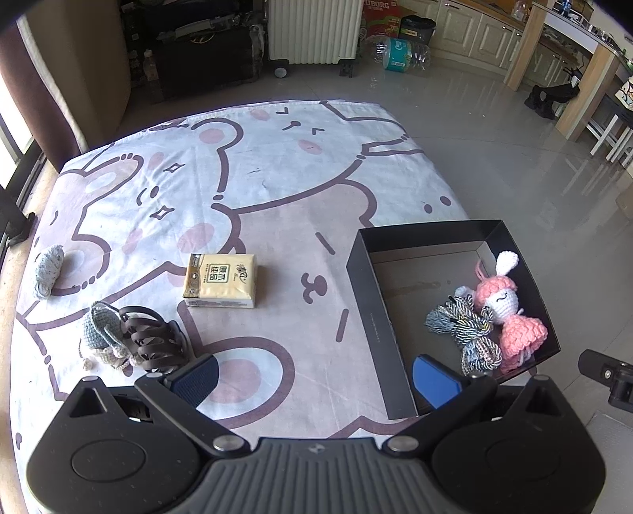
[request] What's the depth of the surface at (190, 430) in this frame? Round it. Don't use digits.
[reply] Six centimetres
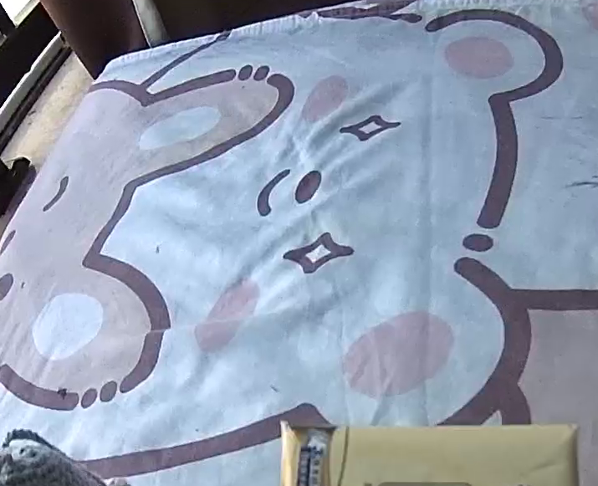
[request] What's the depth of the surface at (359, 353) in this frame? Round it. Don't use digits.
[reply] Twenty-eight centimetres
